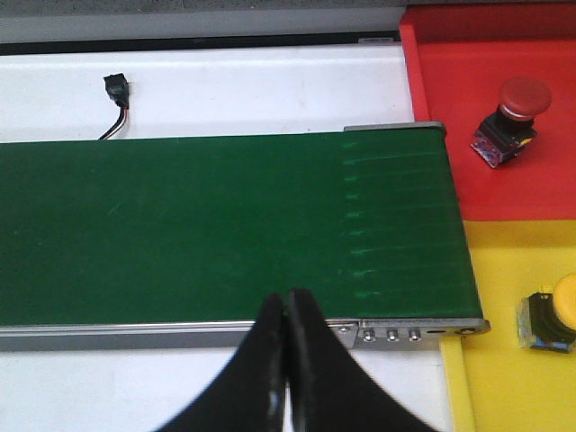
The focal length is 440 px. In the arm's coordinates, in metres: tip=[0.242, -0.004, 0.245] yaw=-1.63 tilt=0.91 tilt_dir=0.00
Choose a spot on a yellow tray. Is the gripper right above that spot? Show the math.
Yellow tray: pixel (507, 386)
Going straight down, the gripper lands at: (319, 411)
Offset right in the image: about 0.130 m
Offset up in the image: about 0.022 m
Image right, in the arm's axes = (cos(yaw), sin(yaw)) = (cos(-1.63), sin(-1.63)) = (-0.059, -0.998)
Image up, in the arm's axes = (-sin(yaw), cos(yaw)) = (0.998, -0.059)
Move = offset right * image right + offset up * image up = 0.130 * (-0.059, -0.998) + 0.022 * (0.998, -0.059) = (0.014, -0.131) m
New position = tip + move = (0.242, -0.004) + (0.014, -0.131) = (0.256, -0.135) m
Distance to move = sqrt(0.014^2 + (-0.131)^2) = 0.132 m
Lined up (within 0.02 m)? 0.132 >= 0.02, so no
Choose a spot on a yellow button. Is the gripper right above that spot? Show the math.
Yellow button: pixel (564, 290)
Going straight down, the gripper lands at: (319, 411)
Offset right in the image: about 0.152 m
Offset up in the image: about 0.064 m
Image right, in the arm's axes = (cos(yaw), sin(yaw)) = (cos(-1.63), sin(-1.63)) = (-0.059, -0.998)
Image up, in the arm's axes = (-sin(yaw), cos(yaw)) = (0.998, -0.059)
Move = offset right * image right + offset up * image up = 0.152 * (-0.059, -0.998) + 0.064 * (0.998, -0.059) = (0.055, -0.155) m
New position = tip + move = (0.242, -0.004) + (0.055, -0.155) = (0.297, -0.159) m
Distance to move = sqrt(0.055^2 + (-0.155)^2) = 0.164 m
Lined up (within 0.02 m)? 0.164 >= 0.02, so no
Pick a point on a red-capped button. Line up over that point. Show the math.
Red-capped button: pixel (525, 96)
Going straight down, the gripper lands at: (319, 411)
Offset right in the image: about 0.169 m
Offset up in the image: about 0.217 m
Image right, in the arm's axes = (cos(yaw), sin(yaw)) = (cos(-1.63), sin(-1.63)) = (-0.059, -0.998)
Image up, in the arm's axes = (-sin(yaw), cos(yaw)) = (0.998, -0.059)
Move = offset right * image right + offset up * image up = 0.169 * (-0.059, -0.998) + 0.217 * (0.998, -0.059) = (0.207, -0.181) m
New position = tip + move = (0.242, -0.004) + (0.207, -0.181) = (0.449, -0.185) m
Distance to move = sqrt(0.207^2 + (-0.181)^2) = 0.275 m
Lined up before moving (within 0.02 m)? 0.275 >= 0.02, so no
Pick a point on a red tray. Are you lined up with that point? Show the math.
Red tray: pixel (463, 49)
Going straight down, the gripper lands at: (319, 411)
Offset right in the image: about 0.167 m
Offset up in the image: about 0.355 m
Image right, in the arm's axes = (cos(yaw), sin(yaw)) = (cos(-1.63), sin(-1.63)) = (-0.059, -0.998)
Image up, in the arm's axes = (-sin(yaw), cos(yaw)) = (0.998, -0.059)
Move = offset right * image right + offset up * image up = 0.167 * (-0.059, -0.998) + 0.355 * (0.998, -0.059) = (0.344, -0.188) m
New position = tip + move = (0.242, -0.004) + (0.344, -0.188) = (0.586, -0.192) m
Distance to move = sqrt(0.344^2 + (-0.188)^2) = 0.392 m
Lined up (within 0.02 m)? 0.392 >= 0.02, so no
